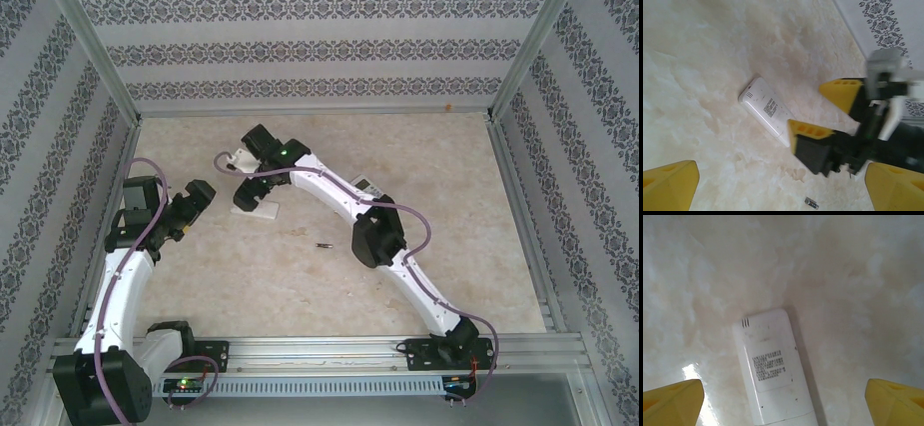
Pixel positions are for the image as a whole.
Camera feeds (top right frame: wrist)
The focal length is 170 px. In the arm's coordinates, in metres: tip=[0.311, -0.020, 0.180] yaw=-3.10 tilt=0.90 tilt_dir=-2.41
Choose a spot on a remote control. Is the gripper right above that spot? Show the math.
Remote control: at (768, 110)
Going straight down, the gripper lands at: (688, 140)
Gap right in the picture ≈ 0.111 m
Gap up in the picture ≈ 0.040 m
Picture right, in the arm's axes = (cos(yaw), sin(yaw)) = (cos(-3.10), sin(-3.10)) = (-0.999, -0.042)
Picture up, in the arm's axes = (-sin(yaw), cos(yaw)) = (0.042, -0.999)
Move = gap right × picture right + gap up × picture up = 0.111 × (-0.999, -0.042) + 0.040 × (0.042, -0.999) = (-0.109, -0.045) m
Goal = tip + move = (0.311, -0.020) + (-0.109, -0.045) = (0.202, -0.065) m
Distance to move = √((-0.109)² + (-0.045)²) = 0.118 m
Lined up (within 0.02 m)? 0.118 ≥ 0.02, so no
